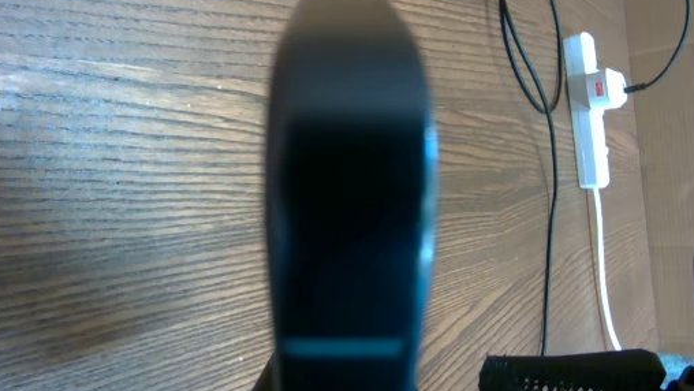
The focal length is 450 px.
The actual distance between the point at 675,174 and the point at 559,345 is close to 53.4 centimeters.
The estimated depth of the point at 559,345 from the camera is 50.7 centimeters.
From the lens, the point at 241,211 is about 21.8 centimeters away.
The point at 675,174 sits 82.6 centimeters from the camera.
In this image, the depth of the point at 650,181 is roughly 85.2 centimeters.
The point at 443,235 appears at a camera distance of 34.7 centimeters.
